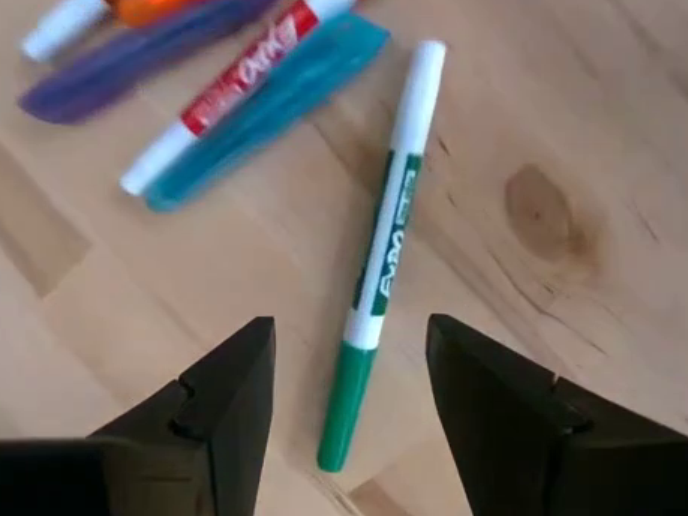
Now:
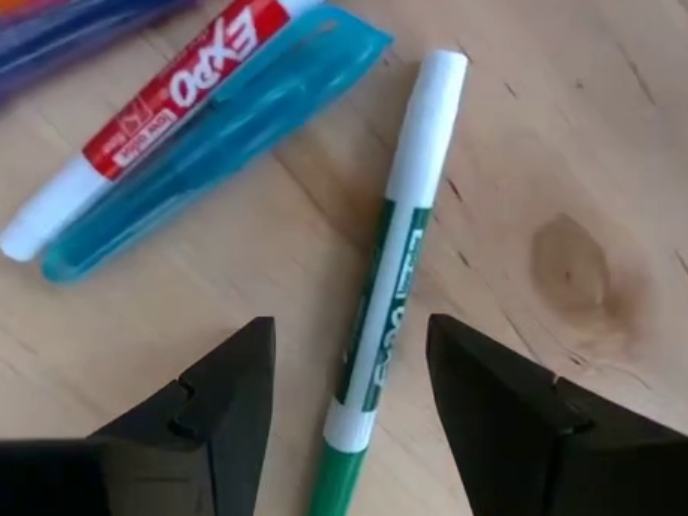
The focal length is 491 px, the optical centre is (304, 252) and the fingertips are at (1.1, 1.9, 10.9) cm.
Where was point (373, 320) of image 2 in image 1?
[379, 243]
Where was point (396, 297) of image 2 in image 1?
[396, 223]
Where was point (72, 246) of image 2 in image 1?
[169, 185]
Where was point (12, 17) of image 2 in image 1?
[141, 29]
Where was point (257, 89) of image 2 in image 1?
[296, 71]
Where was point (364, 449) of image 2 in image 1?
[376, 347]
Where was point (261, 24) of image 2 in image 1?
[299, 26]
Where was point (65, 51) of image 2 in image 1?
[172, 50]
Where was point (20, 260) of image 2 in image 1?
[133, 194]
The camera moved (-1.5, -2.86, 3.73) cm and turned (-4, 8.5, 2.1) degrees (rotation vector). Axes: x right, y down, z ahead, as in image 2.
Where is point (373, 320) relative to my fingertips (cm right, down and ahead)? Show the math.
In image 1: (379, 243)
Lens distortion: small
Without the rotation = (379, 243) rotated by (4, -8.5, -2.1) degrees = (305, 207)
Shift in y = 207 - 320 = -113 px
Pixels from centre = 207 - 252 = -45 px
Depth = (focal length * move down - pixels from centre * move ahead) / shift = (491 * (-2.86) - (-45) * 3.73) / (-113) = (-1404.26 - (-167.85)) / (-113) = -1236.41 / (-113) = 10.9 cm
Right of the camera = (x - centre x) * depth / focal length = (373 - 304) * 10.9 / 491 = 1.5 cm
Down from the camera = (y - centre y) * depth / focal length = (320 - 252) * 10.9 / 491 = 1.5 cm
From the fingertips = (right, down, depth) - fingertips = (1.5, 1.5, 10.9) - (1.1, 1.9, 10.9) = (0.4, -0.4, 0.0) cm
Between the fingers? yes
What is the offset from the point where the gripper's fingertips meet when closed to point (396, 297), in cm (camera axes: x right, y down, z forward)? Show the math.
In image 1: (396, 223)
Lens distortion: small
Without the rotation = (396, 223) rotated by (4, -8.5, -2.1) degrees = (321, 187)
Shift in y = 187 - 297 = -110 px
Pixels from centre = 187 - 252 = -65 px
Depth = (focal length * move down - pixels from centre * move ahead) / shift = (491 * (-2.86) - (-65) * 3.73) / (-110) = (-1404.26 - (-242.45)) / (-110) = -1161.81 / (-110) = 10.6 cm
Right of the camera = (x - centre x) * depth / focal length = (396 - 304) * 10.6 / 491 = 2.0 cm
Down from the camera = (y - centre y) * depth / focal length = (297 - 252) * 10.6 / 491 = 1.0 cm
From the fingertips = (right, down, depth) - fingertips = (2.0, 1.0, 10.6) - (1.1, 1.9, 10.9) = (0.9, -0.9, -0.3) cm
Between the fingers? yes
